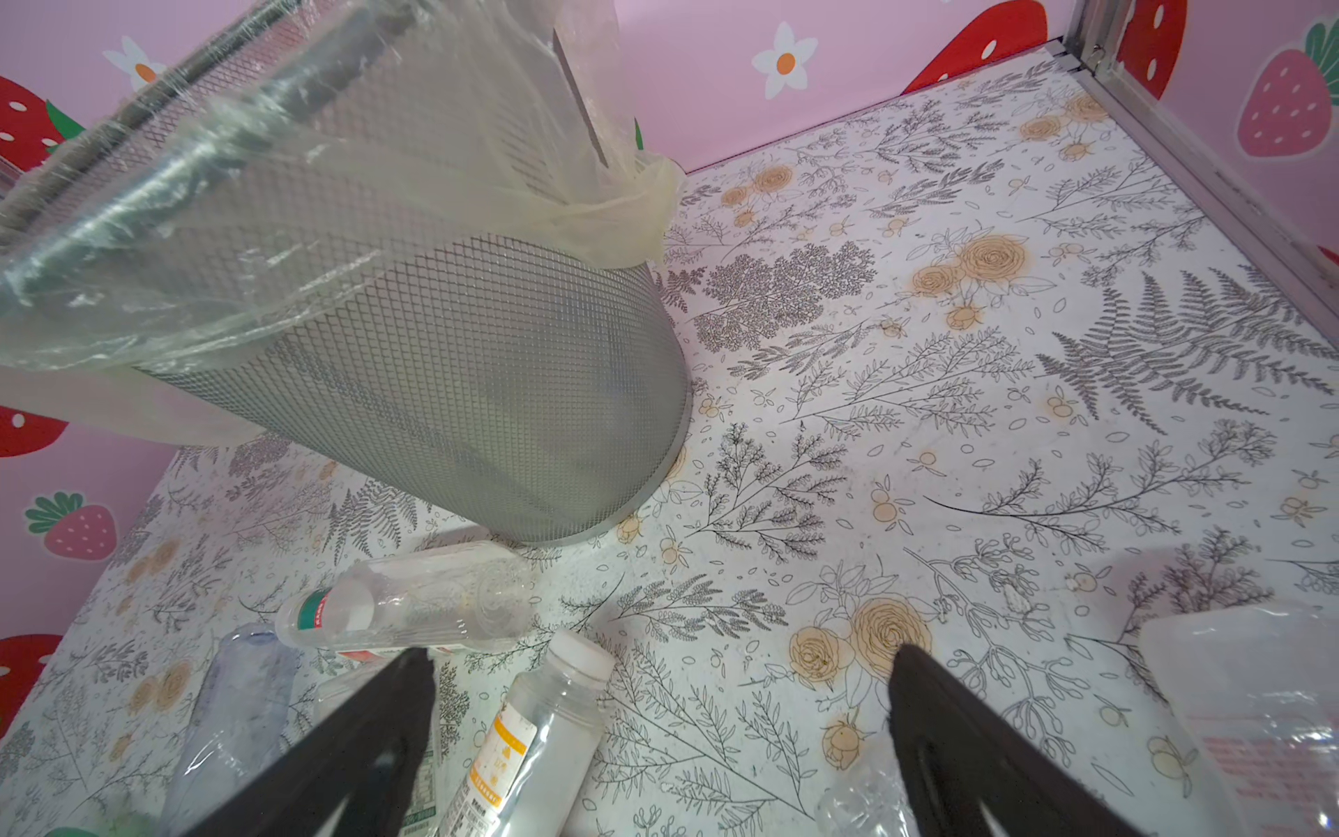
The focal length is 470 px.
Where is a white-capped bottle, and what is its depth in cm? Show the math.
Location: (527, 771)
Endpoints: (490, 726), (585, 774)
Span in pixels = sqrt((585 - 490)^2 + (774 - 726)^2) = 106 px
Real span ≈ 5.7 cm
Depth = focal length * real span / span in pixels = 470 * 5.7 / 106 = 25.3 cm
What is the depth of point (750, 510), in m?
0.320
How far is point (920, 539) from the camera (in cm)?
27.5
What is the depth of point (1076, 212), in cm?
34.3
